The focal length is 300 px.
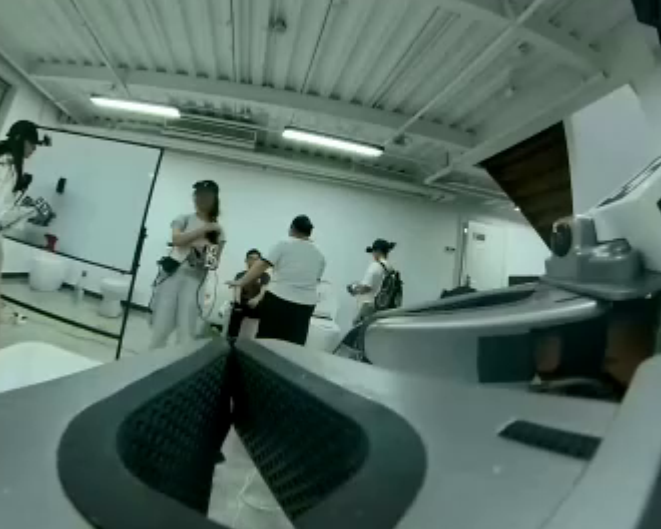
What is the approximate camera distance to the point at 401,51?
277.2cm

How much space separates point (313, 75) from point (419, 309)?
3.802m

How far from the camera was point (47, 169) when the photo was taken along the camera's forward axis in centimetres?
172.1

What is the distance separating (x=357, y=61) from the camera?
9.679 ft

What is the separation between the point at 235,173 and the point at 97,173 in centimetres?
313.3

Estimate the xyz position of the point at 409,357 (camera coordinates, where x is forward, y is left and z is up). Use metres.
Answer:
(0.157, -0.040, -0.046)

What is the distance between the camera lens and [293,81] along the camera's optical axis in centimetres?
334.5

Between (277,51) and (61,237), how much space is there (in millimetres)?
2918

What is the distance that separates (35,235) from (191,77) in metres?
2.767

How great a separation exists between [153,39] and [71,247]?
253.5 centimetres

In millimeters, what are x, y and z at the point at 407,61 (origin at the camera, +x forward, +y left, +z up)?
(2928, -972, 2124)

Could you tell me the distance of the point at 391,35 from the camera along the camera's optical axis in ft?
8.328

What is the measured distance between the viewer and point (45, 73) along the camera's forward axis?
2.315 m

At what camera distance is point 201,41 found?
8.171ft

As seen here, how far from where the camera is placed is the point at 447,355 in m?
0.140

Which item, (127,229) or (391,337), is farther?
(127,229)

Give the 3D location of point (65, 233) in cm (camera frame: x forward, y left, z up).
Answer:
(182.4, 210.4, 15.3)

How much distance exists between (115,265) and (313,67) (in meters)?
2.993

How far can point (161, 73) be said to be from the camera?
2.967m
